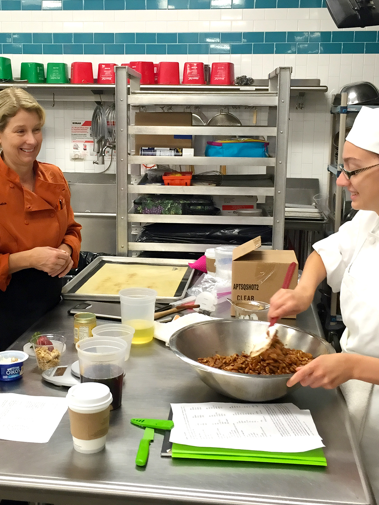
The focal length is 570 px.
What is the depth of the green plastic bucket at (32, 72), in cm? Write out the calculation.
Opposite edges: (20, 72), (44, 72)
Actual size: about 21.3 cm
Size in pixels = 44 - 20 = 24 px
Distance = focal length * actual size / size in pixels = 570 * 21.3 / 24 = 505.9 cm
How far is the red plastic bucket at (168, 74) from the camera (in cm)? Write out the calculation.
Opposite edges: (168, 61), (168, 84)
Actual size: about 19.8 cm
Size in pixels = 84 - 61 = 23 px
Distance = focal length * actual size / size in pixels = 570 * 19.8 / 23 = 490.7 cm
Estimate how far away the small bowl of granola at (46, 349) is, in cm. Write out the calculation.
Opposite edges: (23, 349), (64, 349)
Actual size: about 12.2 cm
Size in pixels = 64 - 23 = 41 px
Distance = focal length * actual size / size in pixels = 570 * 12.2 / 41 = 169.6 cm
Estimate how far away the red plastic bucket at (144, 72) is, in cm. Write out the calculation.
Opposite edges: (128, 66), (154, 66)
Actual size: about 22.2 cm
Size in pixels = 154 - 128 = 26 px
Distance = focal length * actual size / size in pixels = 570 * 22.2 / 26 = 486.7 cm
